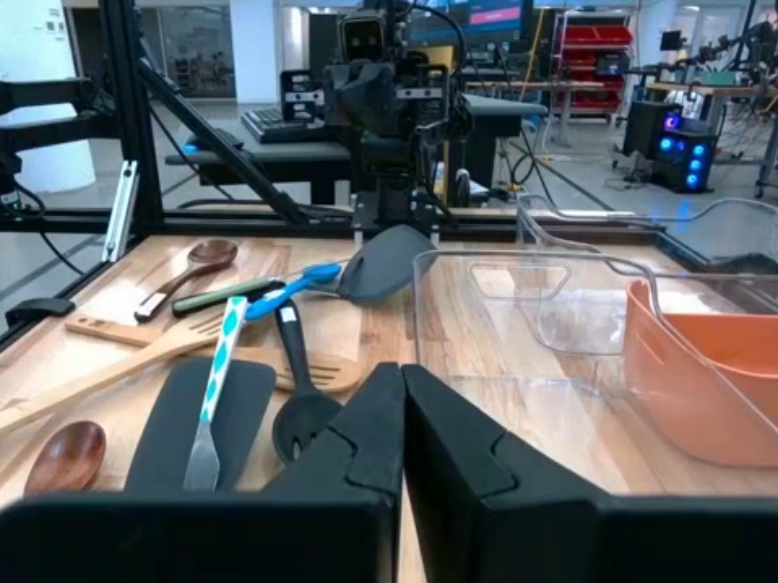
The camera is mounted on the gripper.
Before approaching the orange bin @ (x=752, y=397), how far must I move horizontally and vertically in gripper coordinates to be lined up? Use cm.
22.1 cm right, 10.7 cm down

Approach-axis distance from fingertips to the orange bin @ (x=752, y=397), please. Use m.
0.168 m

